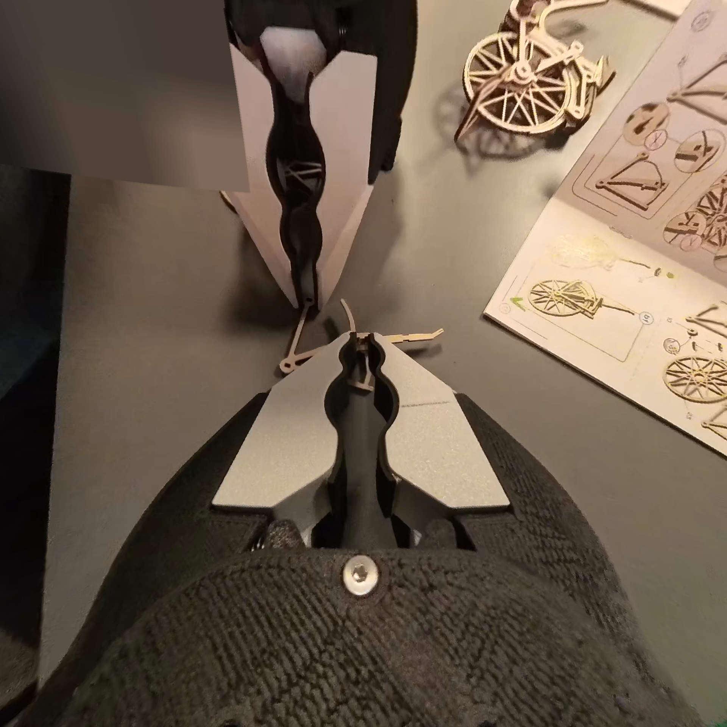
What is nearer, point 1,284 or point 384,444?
point 384,444

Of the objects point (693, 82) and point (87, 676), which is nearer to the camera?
point (87, 676)

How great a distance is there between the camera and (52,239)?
237 millimetres

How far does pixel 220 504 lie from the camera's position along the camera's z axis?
0.213 ft

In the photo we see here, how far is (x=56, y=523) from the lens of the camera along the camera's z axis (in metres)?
0.15

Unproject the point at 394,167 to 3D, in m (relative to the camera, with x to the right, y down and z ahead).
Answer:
(0.019, -0.120, 0.186)

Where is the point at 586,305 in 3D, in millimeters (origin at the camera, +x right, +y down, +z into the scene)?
(123, -32, 168)

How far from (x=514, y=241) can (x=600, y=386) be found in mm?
92

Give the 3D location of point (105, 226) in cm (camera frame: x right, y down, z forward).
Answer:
(-15.0, -8.0, 17.8)

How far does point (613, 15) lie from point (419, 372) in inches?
12.04

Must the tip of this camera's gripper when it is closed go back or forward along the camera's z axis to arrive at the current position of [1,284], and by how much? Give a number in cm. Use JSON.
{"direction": "forward", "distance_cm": 5.7}

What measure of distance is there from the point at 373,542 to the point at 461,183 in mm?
206

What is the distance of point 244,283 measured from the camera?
0.562ft

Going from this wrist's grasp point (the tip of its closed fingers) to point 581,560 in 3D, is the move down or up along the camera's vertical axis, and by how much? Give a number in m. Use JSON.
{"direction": "down", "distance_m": 0.049}

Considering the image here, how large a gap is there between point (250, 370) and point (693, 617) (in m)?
0.24

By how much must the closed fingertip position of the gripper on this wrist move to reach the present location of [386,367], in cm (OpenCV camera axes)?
(0.8, 1.5, -4.5)

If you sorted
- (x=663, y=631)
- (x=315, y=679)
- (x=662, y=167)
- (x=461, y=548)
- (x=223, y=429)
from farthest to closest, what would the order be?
(x=662, y=167)
(x=663, y=631)
(x=223, y=429)
(x=461, y=548)
(x=315, y=679)

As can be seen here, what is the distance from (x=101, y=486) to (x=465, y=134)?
284mm

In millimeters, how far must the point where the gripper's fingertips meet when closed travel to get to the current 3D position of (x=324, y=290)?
31

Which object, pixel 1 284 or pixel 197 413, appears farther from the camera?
pixel 1 284

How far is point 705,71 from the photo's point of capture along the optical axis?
0.14 m

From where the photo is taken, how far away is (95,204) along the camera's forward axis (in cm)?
18.1

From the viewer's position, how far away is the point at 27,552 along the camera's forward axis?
233mm

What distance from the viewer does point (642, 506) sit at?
14.9 cm

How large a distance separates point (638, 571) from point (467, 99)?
0.27m

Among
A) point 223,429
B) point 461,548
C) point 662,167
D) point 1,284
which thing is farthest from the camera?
point 1,284

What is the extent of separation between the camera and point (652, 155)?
0.519ft
